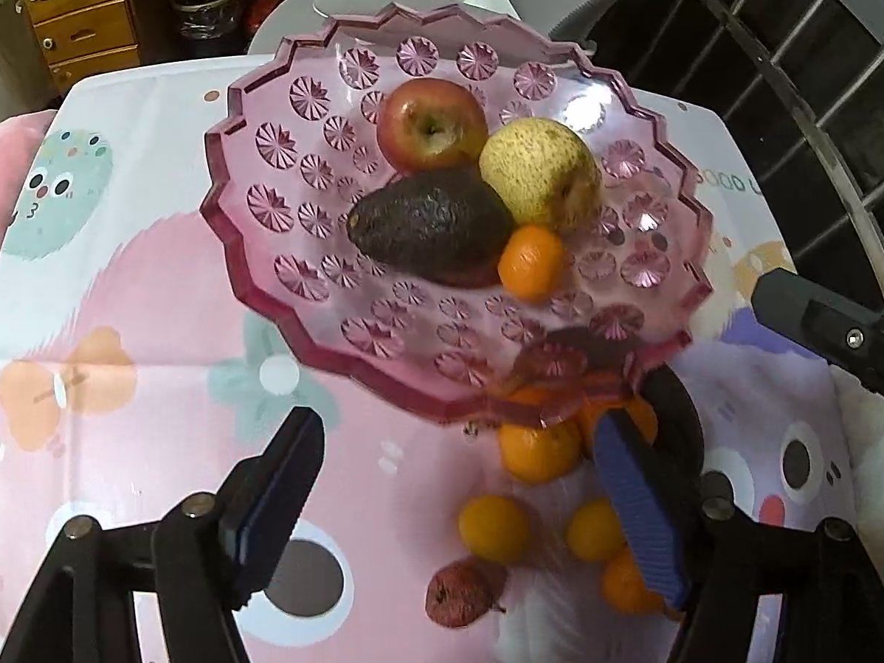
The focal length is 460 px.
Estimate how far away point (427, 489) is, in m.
0.213
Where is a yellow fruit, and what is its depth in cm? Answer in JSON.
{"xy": [494, 526], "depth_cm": 18.7}
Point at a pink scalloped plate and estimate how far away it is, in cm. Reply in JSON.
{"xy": [294, 156], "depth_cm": 23.6}
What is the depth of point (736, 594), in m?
0.051
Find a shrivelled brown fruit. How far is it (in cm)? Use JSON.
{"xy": [462, 596], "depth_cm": 17.3}
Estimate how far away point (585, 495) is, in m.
0.227
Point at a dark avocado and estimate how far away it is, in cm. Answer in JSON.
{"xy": [441, 226], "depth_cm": 21.8}
